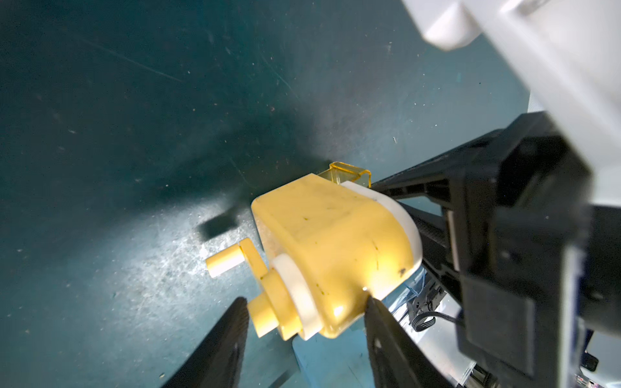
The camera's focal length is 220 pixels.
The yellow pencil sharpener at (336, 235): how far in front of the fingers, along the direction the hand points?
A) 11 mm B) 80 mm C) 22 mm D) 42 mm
A)
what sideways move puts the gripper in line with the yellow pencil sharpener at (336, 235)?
Right by 12 mm.
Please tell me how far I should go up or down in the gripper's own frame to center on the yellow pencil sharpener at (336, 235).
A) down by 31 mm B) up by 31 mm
B)
